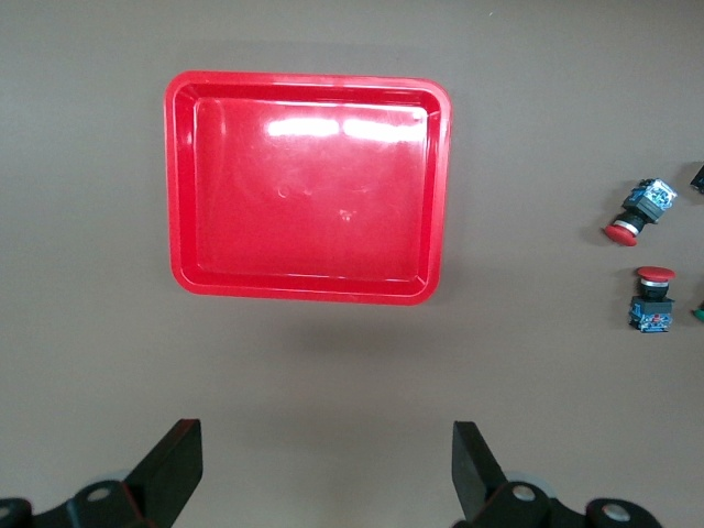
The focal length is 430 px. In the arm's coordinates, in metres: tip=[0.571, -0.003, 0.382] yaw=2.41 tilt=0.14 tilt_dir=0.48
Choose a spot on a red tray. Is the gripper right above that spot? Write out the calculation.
Red tray: at (309, 187)
Spot straight below the gripper: (362, 250)
Error right in the picture ≈ -0.064 m
Error up in the picture ≈ 0.079 m
Picture right, in the arm's axes = (cos(yaw), sin(yaw)) = (cos(2.41), sin(2.41)) = (-0.744, 0.668)
Picture up, in the arm's axes = (-sin(yaw), cos(yaw)) = (-0.668, -0.744)
Move = error right * picture right + error up * picture up = -0.064 * (-0.744, 0.668) + 0.079 * (-0.668, -0.744) = (-0.005, -0.102) m
Target = tip + move = (0.571, -0.003) + (-0.005, -0.102) = (0.566, -0.105) m
Length of the move = sqrt((-0.005)^2 + (-0.102)^2) = 0.102 m
Lined up (within 0.02 m)? 0.102 >= 0.02, so no
